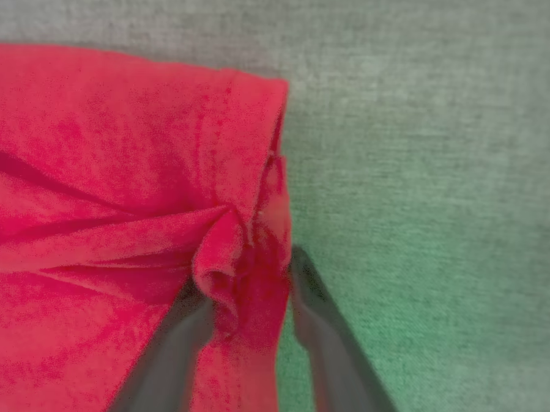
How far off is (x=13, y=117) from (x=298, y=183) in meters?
0.079

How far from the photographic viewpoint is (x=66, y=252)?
7.9 centimetres

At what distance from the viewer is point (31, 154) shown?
0.253 ft

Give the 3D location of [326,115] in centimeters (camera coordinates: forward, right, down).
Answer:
(8.3, 1.4, -2.4)

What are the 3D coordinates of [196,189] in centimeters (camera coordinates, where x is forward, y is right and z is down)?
(7.7, -2.0, -0.4)

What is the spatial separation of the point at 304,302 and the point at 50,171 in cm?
7.7

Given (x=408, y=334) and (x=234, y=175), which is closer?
(x=234, y=175)

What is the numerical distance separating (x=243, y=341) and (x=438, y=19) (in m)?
0.103

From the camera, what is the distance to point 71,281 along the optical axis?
0.279 ft

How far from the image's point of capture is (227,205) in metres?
0.077

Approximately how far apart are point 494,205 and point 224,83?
0.258 feet

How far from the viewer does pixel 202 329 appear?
70mm

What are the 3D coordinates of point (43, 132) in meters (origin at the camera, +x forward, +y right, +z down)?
(0.075, -0.061, -0.020)

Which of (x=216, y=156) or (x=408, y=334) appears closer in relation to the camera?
(x=216, y=156)

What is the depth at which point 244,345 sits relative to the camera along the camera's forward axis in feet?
0.306

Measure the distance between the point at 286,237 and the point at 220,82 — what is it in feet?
0.143

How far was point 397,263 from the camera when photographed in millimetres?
91

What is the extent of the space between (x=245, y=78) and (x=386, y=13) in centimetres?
4.0

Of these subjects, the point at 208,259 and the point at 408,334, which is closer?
the point at 208,259

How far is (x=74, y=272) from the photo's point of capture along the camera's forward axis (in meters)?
0.085

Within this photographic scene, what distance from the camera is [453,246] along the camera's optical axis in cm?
9.0
